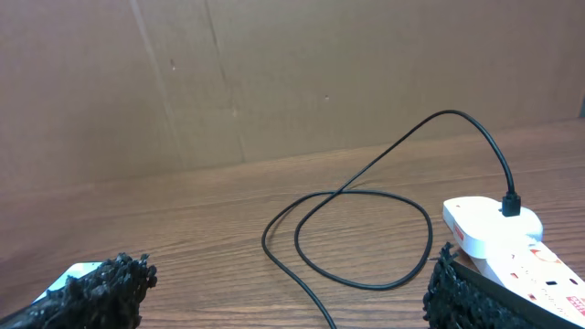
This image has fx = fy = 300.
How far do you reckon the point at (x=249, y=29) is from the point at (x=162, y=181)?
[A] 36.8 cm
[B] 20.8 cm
A
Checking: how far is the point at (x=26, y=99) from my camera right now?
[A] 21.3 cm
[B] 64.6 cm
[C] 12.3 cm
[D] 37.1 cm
B
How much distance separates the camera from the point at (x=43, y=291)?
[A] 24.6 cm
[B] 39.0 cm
B
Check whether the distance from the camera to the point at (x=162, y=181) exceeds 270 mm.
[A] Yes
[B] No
A
